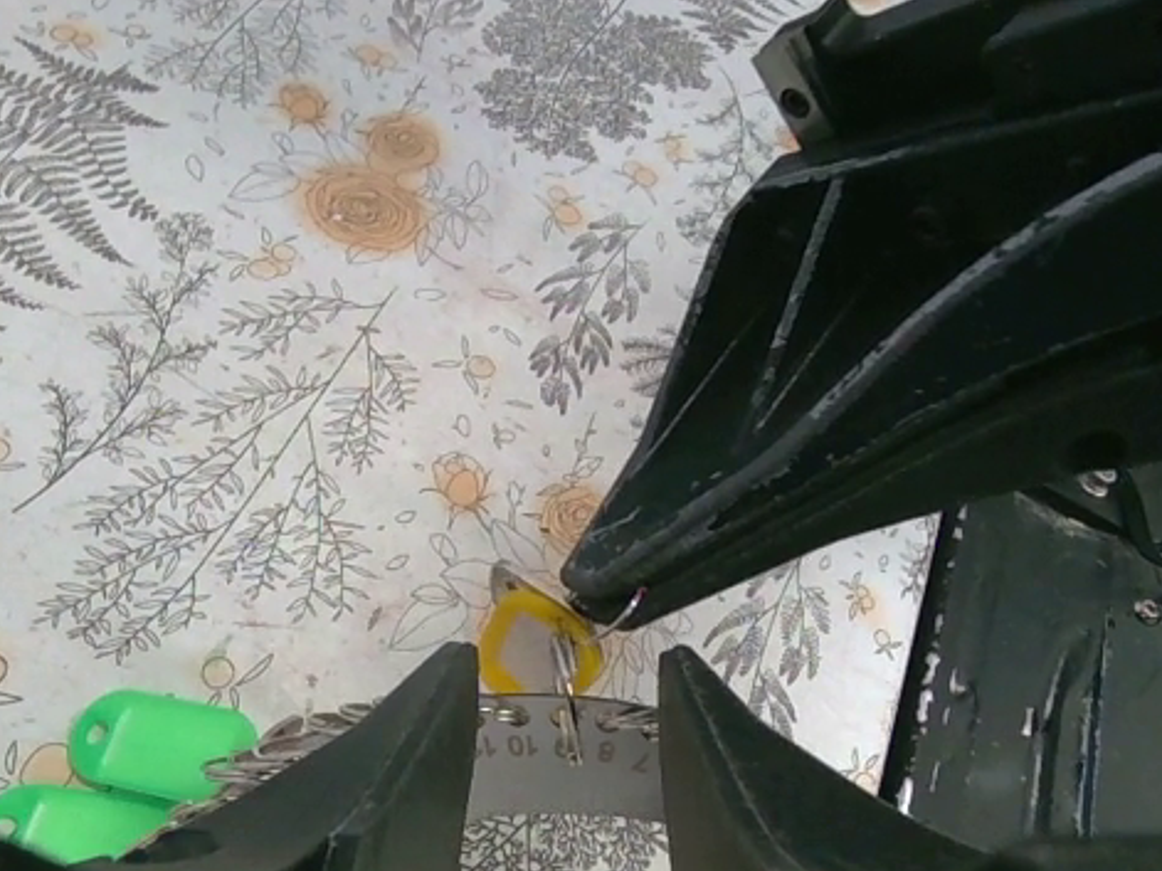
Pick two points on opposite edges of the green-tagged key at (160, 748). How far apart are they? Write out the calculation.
Actual size ≈ 2.2 cm
Edges: (152, 795), (170, 698)
Size in the image = √((170 - 152)² + (795 - 698)²) = 99 px
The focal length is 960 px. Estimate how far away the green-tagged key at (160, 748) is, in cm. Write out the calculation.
Depth = focal length · actual size / size in the image = 960 · 2.2 / 99 = 21.3 cm
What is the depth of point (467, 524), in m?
0.285
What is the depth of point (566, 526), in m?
0.295
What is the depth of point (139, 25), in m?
0.350
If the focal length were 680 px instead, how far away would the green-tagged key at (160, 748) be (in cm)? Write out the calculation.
Depth = focal length · actual size / size in the image = 680 · 2.2 / 99 = 15.1 cm
